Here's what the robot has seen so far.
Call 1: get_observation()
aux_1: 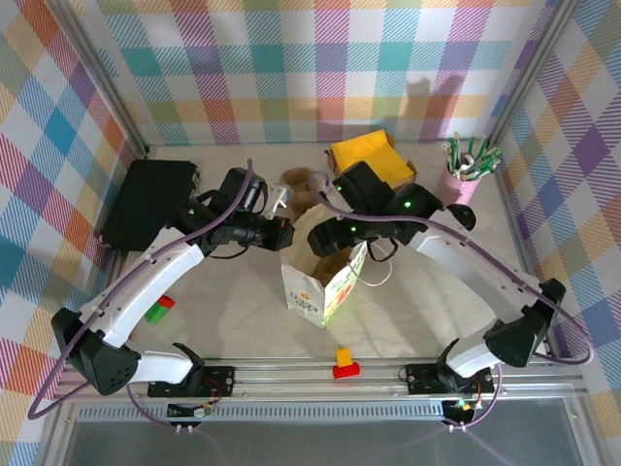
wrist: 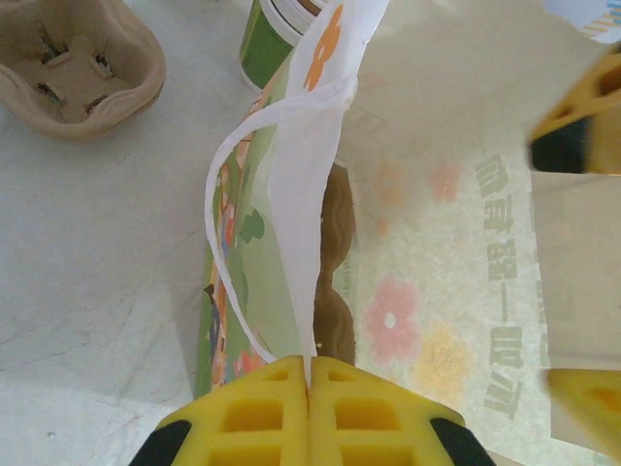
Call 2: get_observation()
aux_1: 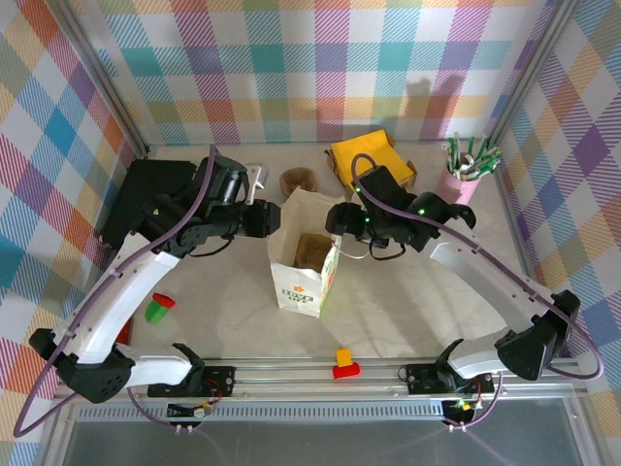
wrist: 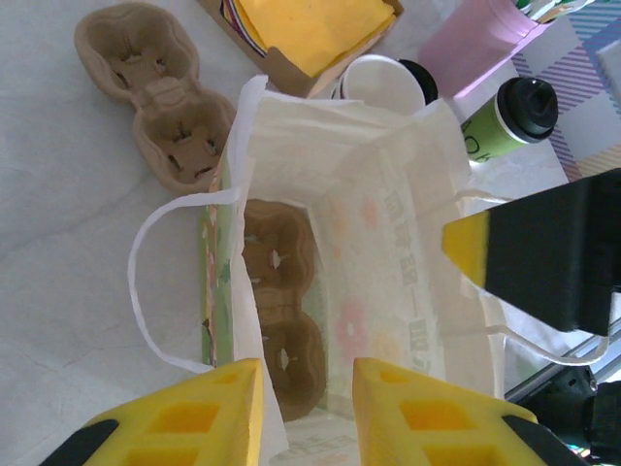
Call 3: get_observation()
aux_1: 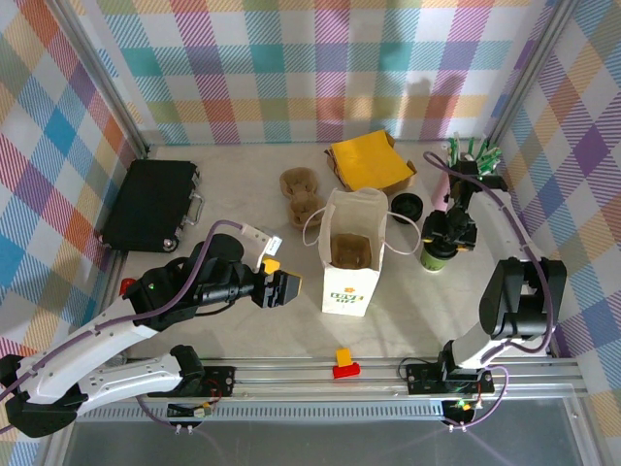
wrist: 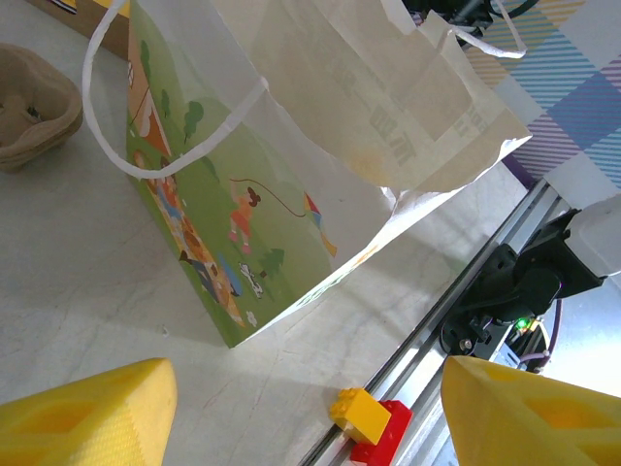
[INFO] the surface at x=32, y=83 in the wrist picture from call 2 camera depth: 391 mm
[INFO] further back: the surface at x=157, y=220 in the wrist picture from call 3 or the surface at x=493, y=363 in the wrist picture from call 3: The surface at x=157, y=220 in the wrist picture from call 3
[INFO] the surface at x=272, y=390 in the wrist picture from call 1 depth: 73 mm
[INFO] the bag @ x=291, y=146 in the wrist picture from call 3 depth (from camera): 156 mm
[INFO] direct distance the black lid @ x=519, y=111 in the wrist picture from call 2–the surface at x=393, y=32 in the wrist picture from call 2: 245 mm
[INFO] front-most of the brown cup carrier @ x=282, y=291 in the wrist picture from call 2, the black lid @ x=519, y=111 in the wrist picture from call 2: The brown cup carrier
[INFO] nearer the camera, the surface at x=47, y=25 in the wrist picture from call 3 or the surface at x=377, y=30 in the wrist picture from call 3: The surface at x=377, y=30 in the wrist picture from call 3
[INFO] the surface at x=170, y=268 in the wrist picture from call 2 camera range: 393 mm
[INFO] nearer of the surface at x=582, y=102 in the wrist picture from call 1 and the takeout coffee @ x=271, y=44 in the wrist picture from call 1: The surface at x=582, y=102 in the wrist picture from call 1
